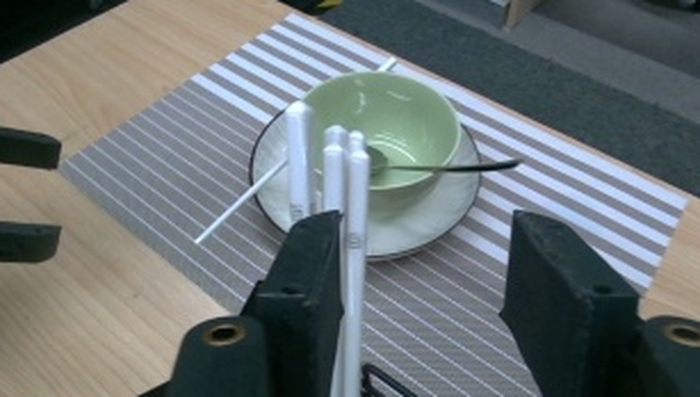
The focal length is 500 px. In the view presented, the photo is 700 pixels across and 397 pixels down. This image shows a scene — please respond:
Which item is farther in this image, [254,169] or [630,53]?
[630,53]

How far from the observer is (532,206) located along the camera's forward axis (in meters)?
0.395

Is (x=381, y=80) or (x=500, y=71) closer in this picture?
(x=381, y=80)

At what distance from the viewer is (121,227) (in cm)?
40.0

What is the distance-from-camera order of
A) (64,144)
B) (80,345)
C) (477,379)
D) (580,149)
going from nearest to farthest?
1. (477,379)
2. (80,345)
3. (580,149)
4. (64,144)

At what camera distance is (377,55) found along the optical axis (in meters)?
0.525

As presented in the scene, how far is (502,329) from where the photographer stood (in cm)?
33.0

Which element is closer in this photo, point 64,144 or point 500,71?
point 64,144

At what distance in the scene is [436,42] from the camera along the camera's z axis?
4.983 feet

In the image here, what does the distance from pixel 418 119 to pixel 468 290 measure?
138 millimetres

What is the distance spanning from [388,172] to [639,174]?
0.222 meters

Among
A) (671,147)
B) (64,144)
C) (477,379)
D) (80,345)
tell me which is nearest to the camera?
(477,379)

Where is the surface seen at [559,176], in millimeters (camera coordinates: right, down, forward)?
(179, -18, 412)

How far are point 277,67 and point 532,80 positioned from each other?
42.27 inches

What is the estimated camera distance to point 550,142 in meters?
0.438

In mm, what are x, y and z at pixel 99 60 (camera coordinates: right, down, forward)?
(-259, -142, 536)

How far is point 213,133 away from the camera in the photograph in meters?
0.461

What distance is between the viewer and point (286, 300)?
71 millimetres

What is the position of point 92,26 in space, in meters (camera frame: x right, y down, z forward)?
(-0.284, -0.190, 0.575)

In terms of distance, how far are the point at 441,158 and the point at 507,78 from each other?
115.0cm

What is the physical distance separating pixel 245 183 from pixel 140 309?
127 mm

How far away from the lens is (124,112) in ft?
1.590

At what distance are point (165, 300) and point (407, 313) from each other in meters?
0.171
